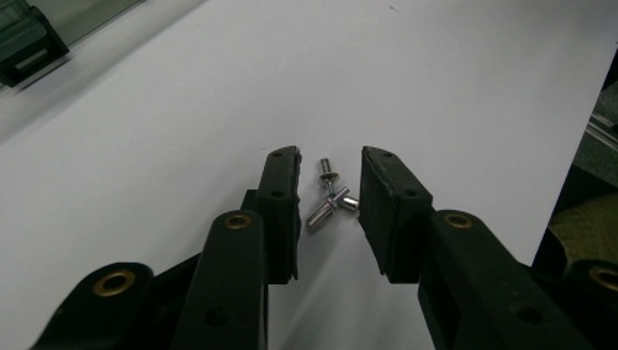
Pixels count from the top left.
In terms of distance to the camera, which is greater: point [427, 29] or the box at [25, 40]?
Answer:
point [427, 29]
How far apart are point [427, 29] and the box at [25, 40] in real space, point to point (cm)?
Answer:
~18.5 centimetres
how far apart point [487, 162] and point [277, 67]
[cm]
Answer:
~10.9 centimetres
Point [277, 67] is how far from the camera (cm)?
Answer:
~15.2 centimetres
